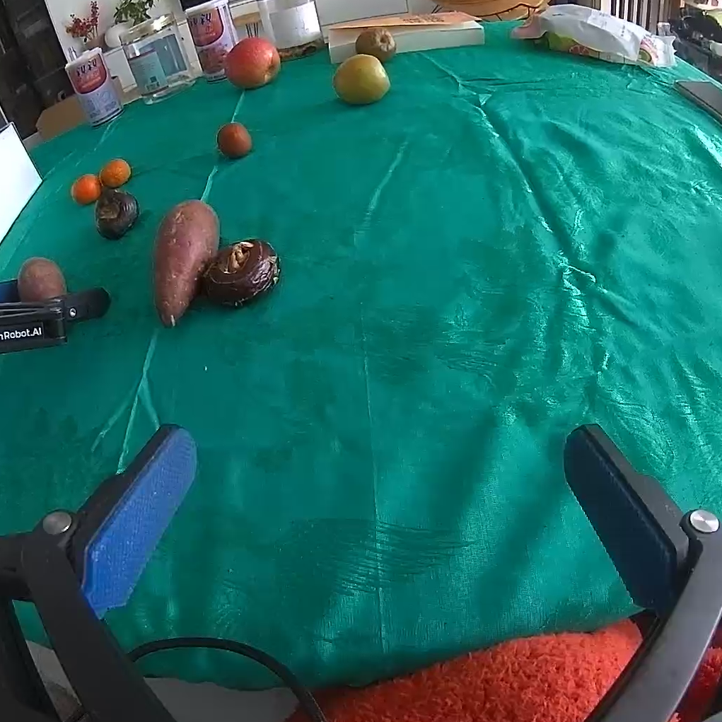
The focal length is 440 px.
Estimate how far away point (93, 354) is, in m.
0.227
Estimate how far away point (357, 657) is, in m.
0.115
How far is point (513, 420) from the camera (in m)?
0.170
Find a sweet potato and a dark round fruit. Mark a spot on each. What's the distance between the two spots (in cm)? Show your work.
Sweet potato: pixel (184, 257), depth ≈ 22.7 cm
Dark round fruit: pixel (241, 271), depth ≈ 22.5 cm
Gap in the image plane ≈ 3.7 cm
Depth gap = 22.7 - 22.5 = 0.2 cm
Straight-line distance = √(gap in the image plane² + depth gap²) = √(3.7² + 0.2²) = 3.7 cm
